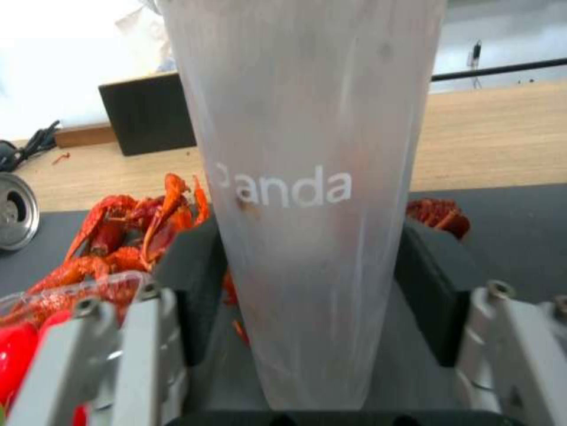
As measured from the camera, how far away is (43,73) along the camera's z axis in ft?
1.55

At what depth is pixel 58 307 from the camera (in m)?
0.17

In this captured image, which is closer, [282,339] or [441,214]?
[282,339]

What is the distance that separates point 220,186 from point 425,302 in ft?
0.24

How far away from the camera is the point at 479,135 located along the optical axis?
326 millimetres

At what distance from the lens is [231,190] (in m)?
0.07

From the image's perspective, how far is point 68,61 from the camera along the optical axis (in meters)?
0.46

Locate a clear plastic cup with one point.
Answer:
(308,195)

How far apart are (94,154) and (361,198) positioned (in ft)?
1.70

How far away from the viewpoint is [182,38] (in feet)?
0.21

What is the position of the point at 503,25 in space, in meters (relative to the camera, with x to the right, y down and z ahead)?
(1.588, -0.996, 2.030)

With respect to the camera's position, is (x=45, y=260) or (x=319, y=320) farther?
(x=45, y=260)

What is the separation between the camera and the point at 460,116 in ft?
1.22

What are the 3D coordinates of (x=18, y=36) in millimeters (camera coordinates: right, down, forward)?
(-468, -229, 501)

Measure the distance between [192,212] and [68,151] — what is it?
380 millimetres

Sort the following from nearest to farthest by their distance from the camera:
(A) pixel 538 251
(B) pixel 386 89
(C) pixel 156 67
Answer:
(B) pixel 386 89 → (A) pixel 538 251 → (C) pixel 156 67

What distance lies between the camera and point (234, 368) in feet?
0.53

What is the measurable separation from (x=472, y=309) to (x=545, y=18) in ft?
9.25
